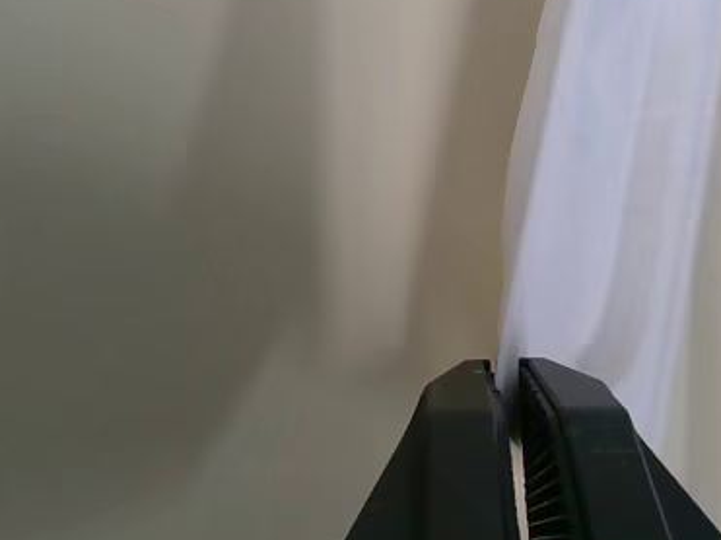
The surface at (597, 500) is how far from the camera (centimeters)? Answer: ~6.4 cm.
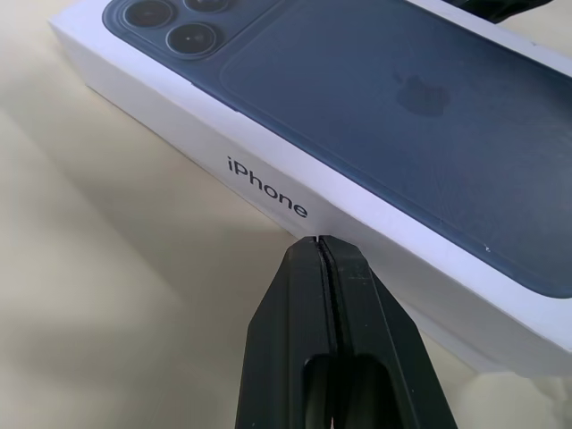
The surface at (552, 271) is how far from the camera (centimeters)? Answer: ~8.0 cm.
